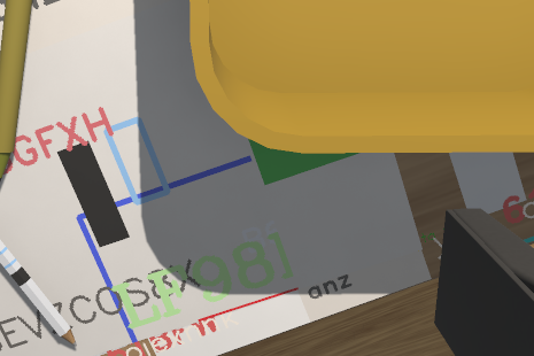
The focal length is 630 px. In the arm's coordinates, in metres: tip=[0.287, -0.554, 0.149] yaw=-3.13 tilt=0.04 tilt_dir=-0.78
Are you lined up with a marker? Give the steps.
Marker: at (14, 37)
Where the gripper would land: (205, 67)
Gap right in the image: about -0.094 m
Gap up in the image: about 0.018 m
Image right, in the arm's axes = (cos(yaw), sin(yaw)) = (cos(-3.13), sin(-3.13)) = (-1.000, -0.012)
Image up, in the arm's axes = (-sin(yaw), cos(yaw)) = (0.012, -1.000)
Move = gap right * image right + gap up * image up = -0.094 * (-1.000, -0.012) + 0.018 * (0.012, -1.000) = (0.094, -0.017) m
New position = tip + move = (0.287, -0.554) + (0.094, -0.017) = (0.381, -0.571) m
Distance to move = sqrt(0.094^2 + (-0.017)^2) = 0.096 m
Lined up (within 0.02 m)? 0.096 >= 0.02, so no
